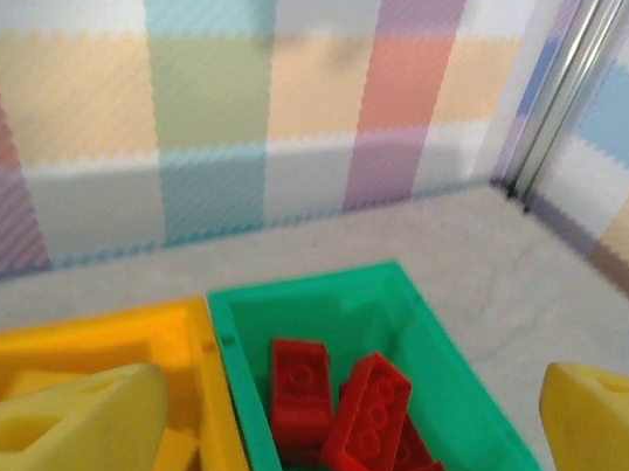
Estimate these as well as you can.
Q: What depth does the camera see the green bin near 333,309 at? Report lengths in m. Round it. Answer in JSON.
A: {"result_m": 0.29}
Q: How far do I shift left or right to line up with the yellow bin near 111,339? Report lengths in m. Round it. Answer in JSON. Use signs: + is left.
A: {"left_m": 0.12}
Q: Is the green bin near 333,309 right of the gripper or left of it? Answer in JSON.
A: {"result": "left"}
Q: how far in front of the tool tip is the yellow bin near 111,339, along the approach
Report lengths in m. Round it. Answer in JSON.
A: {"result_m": 0.11}
